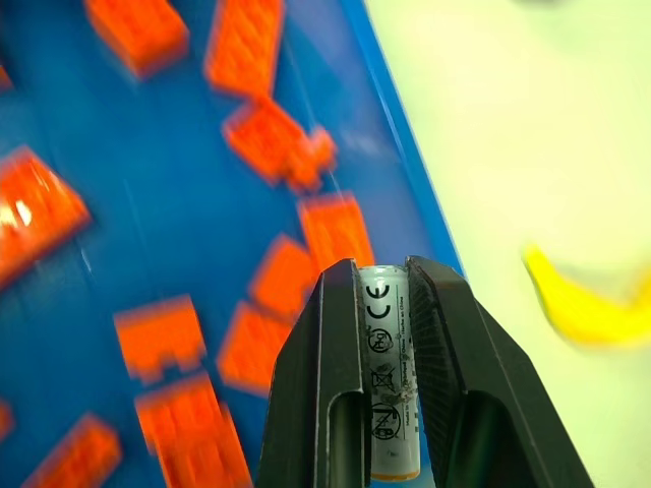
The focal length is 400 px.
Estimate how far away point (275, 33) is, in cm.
21.4
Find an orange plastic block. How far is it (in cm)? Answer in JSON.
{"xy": [159, 334], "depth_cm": 16.6}
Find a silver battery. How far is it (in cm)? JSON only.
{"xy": [394, 431], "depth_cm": 8.7}
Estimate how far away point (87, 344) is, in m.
0.157
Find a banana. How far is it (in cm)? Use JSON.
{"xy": [580, 312], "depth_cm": 25.1}
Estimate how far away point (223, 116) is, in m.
0.197
